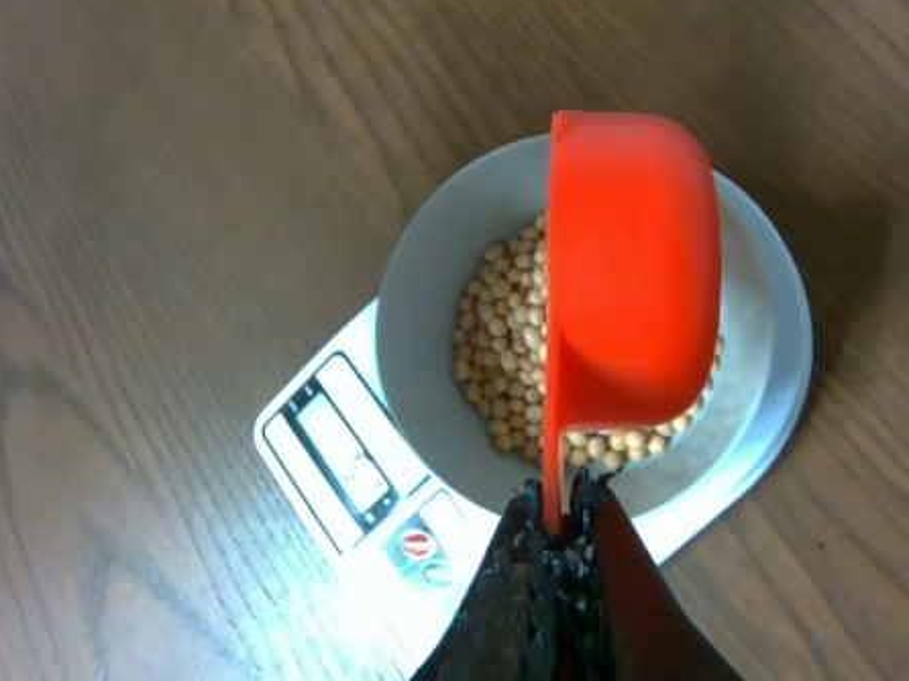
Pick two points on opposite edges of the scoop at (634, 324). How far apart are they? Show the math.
True size ~ 2.8 cm
Endpoints: (547, 322), (716, 326)
Size in the image = sqrt((716 - 547)**2 + (326 - 322)**2) = 169 px
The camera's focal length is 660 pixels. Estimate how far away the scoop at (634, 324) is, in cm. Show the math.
Depth = focal length * true size / size in the image = 660 * 2.8 / 169 = 10.9 cm
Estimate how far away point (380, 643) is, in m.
0.28
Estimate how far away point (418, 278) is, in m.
0.22
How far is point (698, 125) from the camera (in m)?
0.28
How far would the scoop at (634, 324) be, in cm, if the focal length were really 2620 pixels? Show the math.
Depth = focal length * true size / size in the image = 2620 * 2.8 / 169 = 43.4 cm
